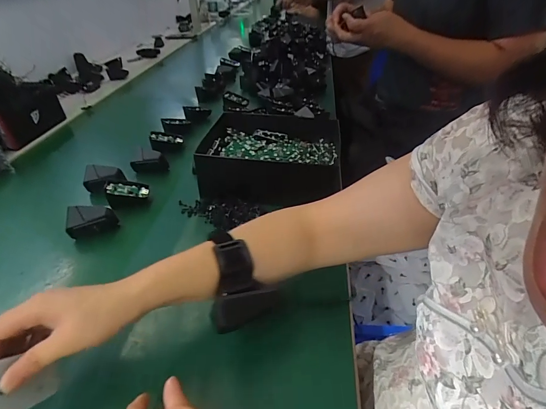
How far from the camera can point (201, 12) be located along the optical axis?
1.711 metres

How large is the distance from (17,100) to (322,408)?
0.858 metres

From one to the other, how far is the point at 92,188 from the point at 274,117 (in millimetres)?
361

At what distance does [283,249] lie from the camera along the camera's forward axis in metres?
0.357

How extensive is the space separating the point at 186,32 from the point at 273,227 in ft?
5.072

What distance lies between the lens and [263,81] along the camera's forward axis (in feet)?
3.021

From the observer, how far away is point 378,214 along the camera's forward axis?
13.21 inches

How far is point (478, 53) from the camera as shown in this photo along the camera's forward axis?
621mm

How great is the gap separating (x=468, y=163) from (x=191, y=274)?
0.830ft

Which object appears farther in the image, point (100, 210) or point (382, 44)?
point (382, 44)

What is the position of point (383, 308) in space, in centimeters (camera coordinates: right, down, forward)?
(24.3, 23.1, 74.4)

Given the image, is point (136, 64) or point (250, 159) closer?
point (250, 159)

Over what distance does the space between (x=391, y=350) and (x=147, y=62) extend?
125.0 cm

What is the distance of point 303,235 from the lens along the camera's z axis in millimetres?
359

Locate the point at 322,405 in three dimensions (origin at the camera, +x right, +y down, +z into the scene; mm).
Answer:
(59, 237, 395)

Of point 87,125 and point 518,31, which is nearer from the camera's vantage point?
point 518,31

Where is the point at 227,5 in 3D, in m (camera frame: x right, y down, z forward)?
(-0.254, -1.120, 1.887)

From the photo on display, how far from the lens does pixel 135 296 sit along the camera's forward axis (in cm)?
30.2

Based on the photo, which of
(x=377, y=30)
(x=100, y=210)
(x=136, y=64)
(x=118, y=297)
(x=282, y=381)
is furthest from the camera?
(x=136, y=64)

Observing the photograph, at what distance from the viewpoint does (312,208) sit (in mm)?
379

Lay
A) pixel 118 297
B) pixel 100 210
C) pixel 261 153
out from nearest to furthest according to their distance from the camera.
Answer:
pixel 118 297
pixel 100 210
pixel 261 153

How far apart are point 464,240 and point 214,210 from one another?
37.3 cm

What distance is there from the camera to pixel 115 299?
0.961ft
